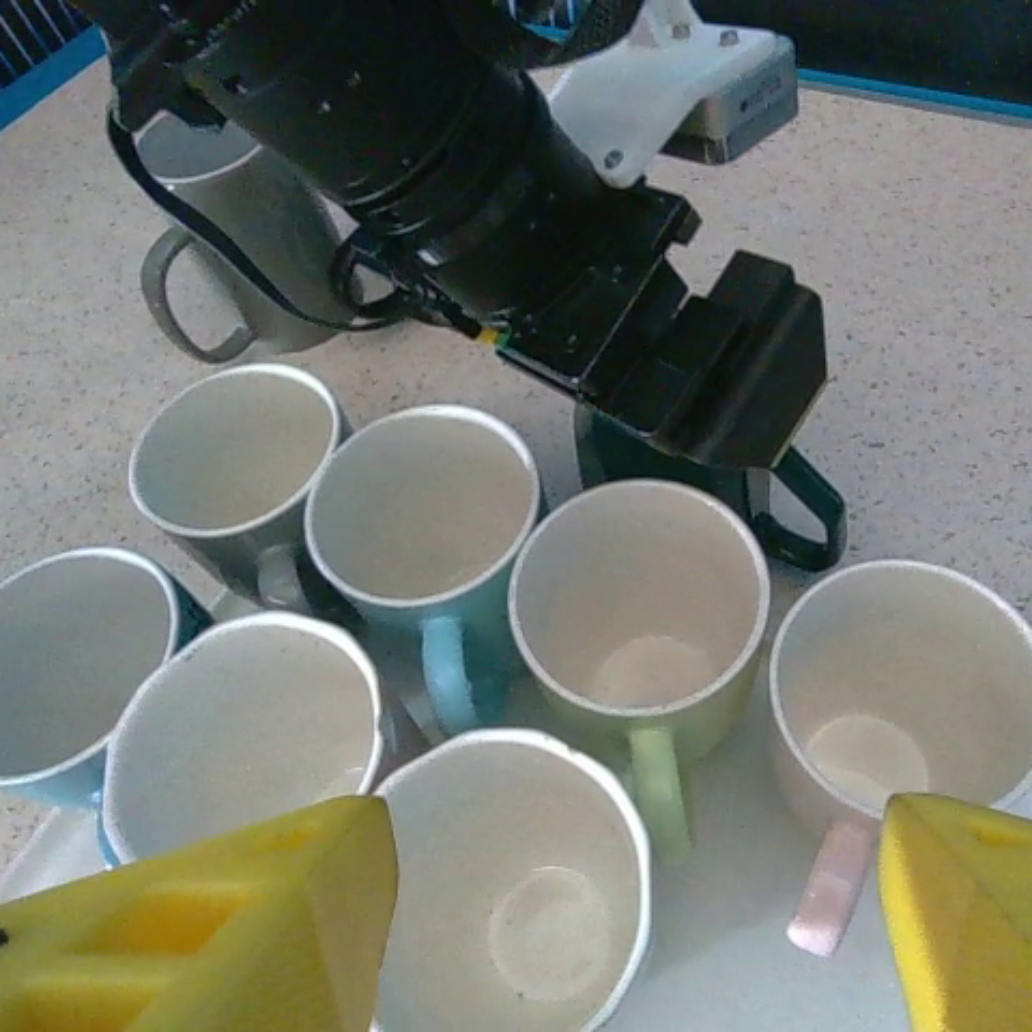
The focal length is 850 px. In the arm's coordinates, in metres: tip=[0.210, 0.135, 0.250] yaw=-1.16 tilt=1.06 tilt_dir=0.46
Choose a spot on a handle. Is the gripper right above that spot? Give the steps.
Handle: pixel (846, 854)
Going straight down, the gripper lands at: (689, 1009)
Offset right in the image ≈ 0.047 m
Offset up in the image ≈ 0.031 m
Image right, in the arm's axes = (cos(yaw), sin(yaw)) = (cos(-1.16), sin(-1.16)) = (0.399, -0.917)
Image up, in the arm's axes = (-sin(yaw), cos(yaw)) = (0.917, 0.399)
Move = offset right × image right + offset up × image up = 0.047 × (0.399, -0.917) + 0.031 × (0.917, 0.399) = (0.047, -0.031) m
New position = tip + move = (0.210, 0.135) + (0.047, -0.031) = (0.257, 0.104) m
Length of the move = √(0.047² + (-0.031)²) = 0.056 m
Lined up (within 0.02 m)? 0.056 ≥ 0.02, so no
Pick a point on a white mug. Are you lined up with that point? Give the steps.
White mug: pixel (521, 925)
Going straight down, the gripper lands at: (689, 1009)
Offset right in the image ≈ -0.060 m
Offset up in the image ≈ 0.027 m
Image right, in the arm's axes = (cos(yaw), sin(yaw)) = (cos(-1.16), sin(-1.16)) = (0.399, -0.917)
Image up, in the arm's axes = (-sin(yaw), cos(yaw)) = (0.917, 0.399)
Move = offset right × image right + offset up × image up = -0.060 × (0.399, -0.917) + 0.027 × (0.917, 0.399) = (0.001, 0.066) m
New position = tip + move = (0.210, 0.135) + (0.001, 0.066) = (0.211, 0.201) m
Length of the move = √(0.001² + 0.066²) = 0.066 m
Lined up (within 0.02 m)? 0.066 ≥ 0.02, so no
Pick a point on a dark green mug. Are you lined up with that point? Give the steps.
Dark green mug: pixel (611, 452)
Going straight down, the gripper lands at: (689, 1009)
Offset right in the image ≈ -0.019 m
Offset up in the image ≈ 0.175 m
Image right, in the arm's axes = (cos(yaw), sin(yaw)) = (cos(-1.16), sin(-1.16)) = (0.399, -0.917)
Image up, in the arm's axes = (-sin(yaw), cos(yaw)) = (0.917, 0.399)
Move = offset right × image right + offset up × image up = -0.019 × (0.399, -0.917) + 0.175 × (0.917, 0.399) = (0.153, 0.087) m
New position = tip + move = (0.210, 0.135) + (0.153, 0.087) = (0.363, 0.222) m
Length of the move = √(0.153² + 0.087²) = 0.176 m
Lined up (within 0.02 m)? 0.176 ≥ 0.02, so no
